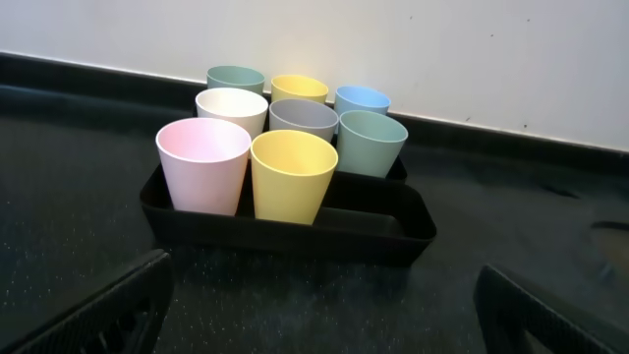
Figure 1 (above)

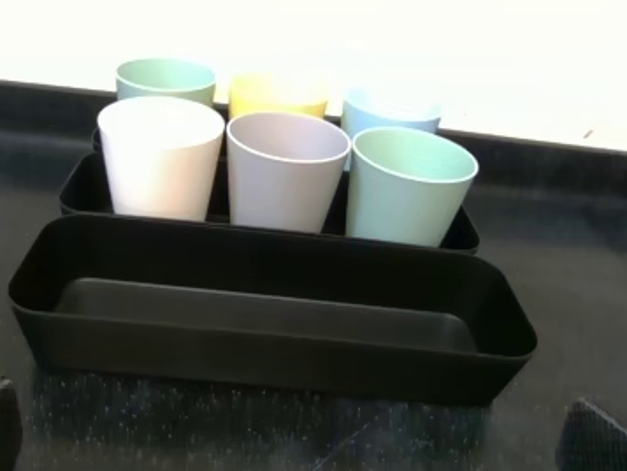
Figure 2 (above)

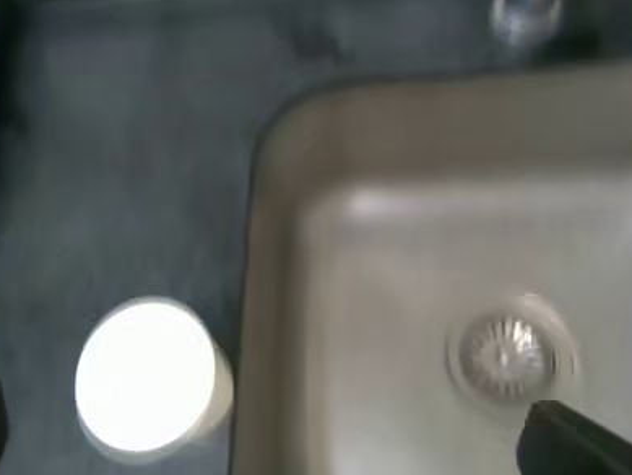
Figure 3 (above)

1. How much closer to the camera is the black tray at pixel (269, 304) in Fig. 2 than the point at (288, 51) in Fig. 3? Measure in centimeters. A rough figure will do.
10cm.
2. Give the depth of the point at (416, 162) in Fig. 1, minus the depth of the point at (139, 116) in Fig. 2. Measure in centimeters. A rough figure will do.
13cm.
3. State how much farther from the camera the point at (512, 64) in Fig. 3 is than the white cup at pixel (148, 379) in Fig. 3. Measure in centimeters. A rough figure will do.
15cm.
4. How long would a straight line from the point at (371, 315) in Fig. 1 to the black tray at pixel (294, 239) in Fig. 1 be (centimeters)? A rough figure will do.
9cm.
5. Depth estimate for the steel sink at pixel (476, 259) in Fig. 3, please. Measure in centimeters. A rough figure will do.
49cm.
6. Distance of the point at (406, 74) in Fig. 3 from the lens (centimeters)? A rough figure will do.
43cm.
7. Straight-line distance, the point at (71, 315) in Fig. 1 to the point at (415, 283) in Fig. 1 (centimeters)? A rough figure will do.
28cm.
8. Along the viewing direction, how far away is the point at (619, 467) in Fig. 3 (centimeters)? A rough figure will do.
8cm.
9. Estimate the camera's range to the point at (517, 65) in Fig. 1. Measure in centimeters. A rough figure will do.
47cm.
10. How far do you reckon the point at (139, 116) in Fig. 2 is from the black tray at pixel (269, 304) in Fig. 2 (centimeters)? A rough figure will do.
15cm.
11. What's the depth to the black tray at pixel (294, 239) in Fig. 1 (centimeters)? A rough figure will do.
28cm.
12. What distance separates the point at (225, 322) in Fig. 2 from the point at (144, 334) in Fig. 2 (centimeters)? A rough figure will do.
7cm.
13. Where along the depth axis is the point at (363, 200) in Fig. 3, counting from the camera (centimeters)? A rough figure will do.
51cm.
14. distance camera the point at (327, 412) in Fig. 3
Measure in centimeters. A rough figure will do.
45cm.
